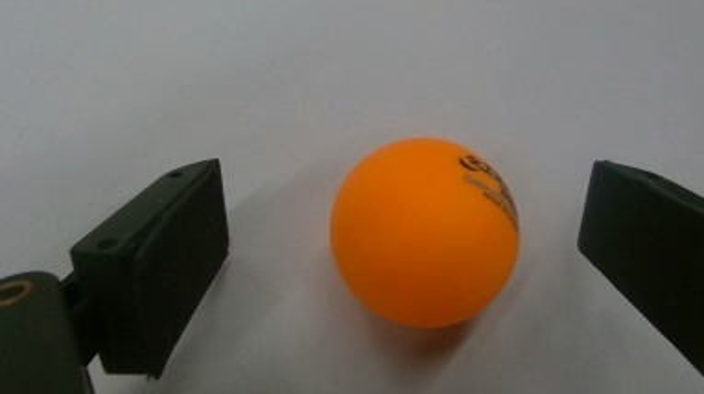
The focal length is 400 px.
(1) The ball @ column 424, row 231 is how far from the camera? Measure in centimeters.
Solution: 7.3 cm
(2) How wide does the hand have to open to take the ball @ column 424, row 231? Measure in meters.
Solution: 0.038 m
